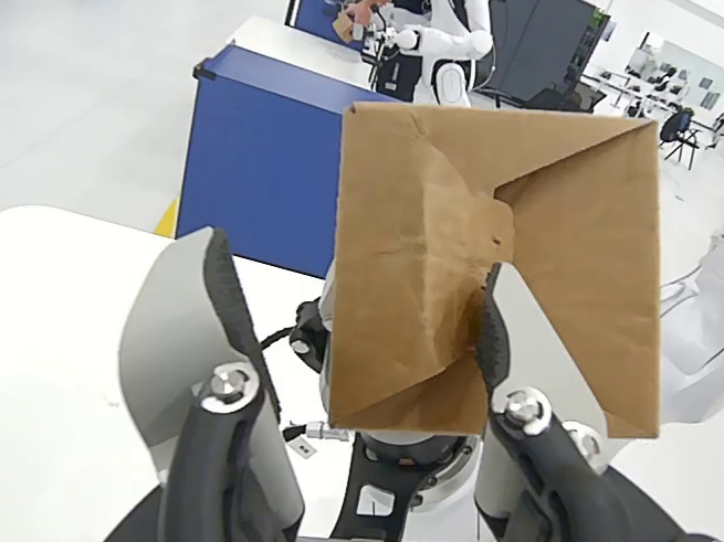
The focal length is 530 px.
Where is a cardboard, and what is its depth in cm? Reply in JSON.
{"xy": [446, 194], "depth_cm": 13.1}
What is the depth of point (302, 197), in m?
1.153
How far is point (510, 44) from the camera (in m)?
4.966
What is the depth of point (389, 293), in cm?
12.6
